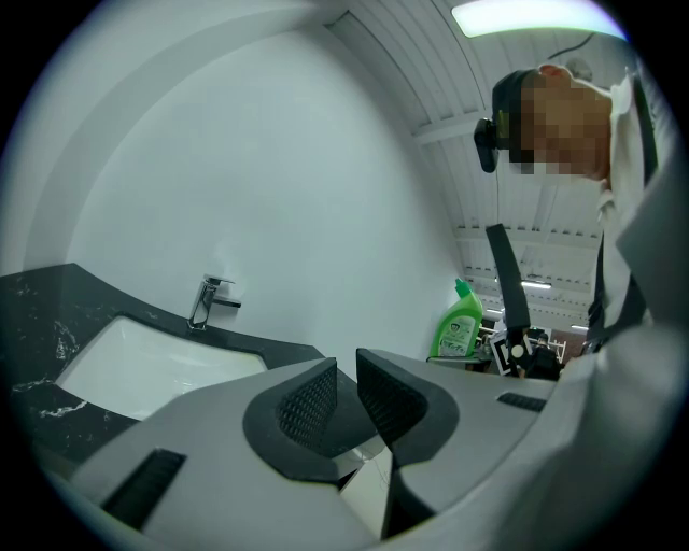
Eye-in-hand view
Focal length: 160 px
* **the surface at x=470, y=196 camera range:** 1.70 m
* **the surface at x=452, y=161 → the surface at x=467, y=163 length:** 0.17 m
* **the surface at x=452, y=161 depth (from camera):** 1.40 m
